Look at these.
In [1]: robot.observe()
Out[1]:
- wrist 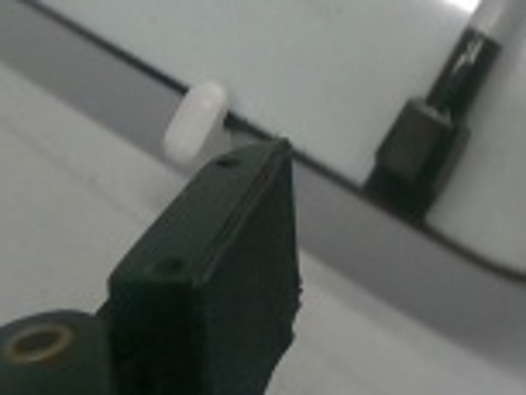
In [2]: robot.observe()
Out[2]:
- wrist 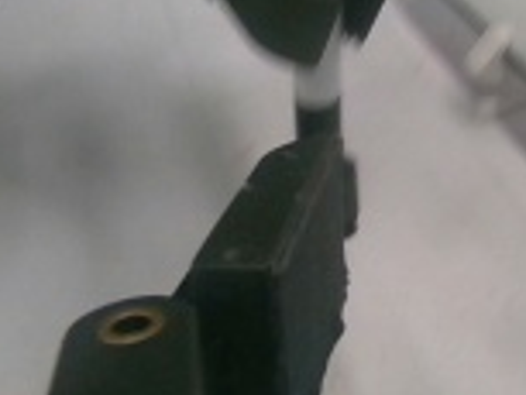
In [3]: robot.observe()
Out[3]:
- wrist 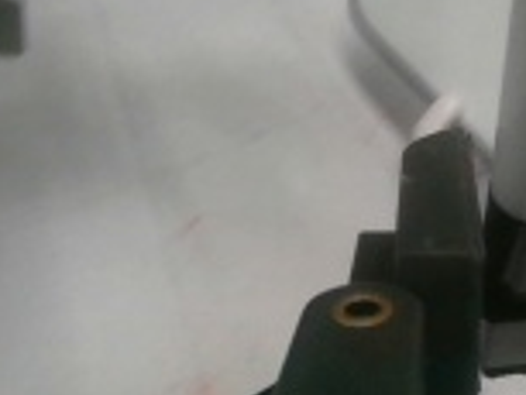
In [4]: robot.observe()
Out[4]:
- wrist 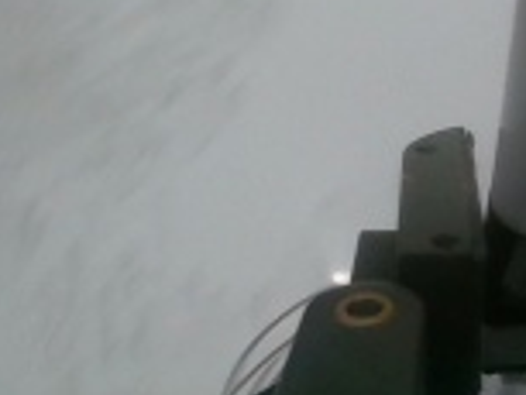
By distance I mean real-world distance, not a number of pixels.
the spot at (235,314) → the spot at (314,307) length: 3.2in
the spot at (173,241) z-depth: 6.6in
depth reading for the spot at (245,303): 5.9in
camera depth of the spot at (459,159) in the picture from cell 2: 11.0in
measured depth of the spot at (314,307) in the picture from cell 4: 2.9in
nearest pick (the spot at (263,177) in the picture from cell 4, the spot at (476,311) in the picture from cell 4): The spot at (476,311) in the picture from cell 4
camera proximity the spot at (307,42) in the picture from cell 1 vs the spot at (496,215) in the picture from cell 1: The spot at (496,215) in the picture from cell 1
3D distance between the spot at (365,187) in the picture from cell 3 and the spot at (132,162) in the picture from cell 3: 4.4in
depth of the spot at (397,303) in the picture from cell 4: 2.8in
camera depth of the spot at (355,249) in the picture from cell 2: 10.5in
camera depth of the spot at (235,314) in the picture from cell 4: 6.0in
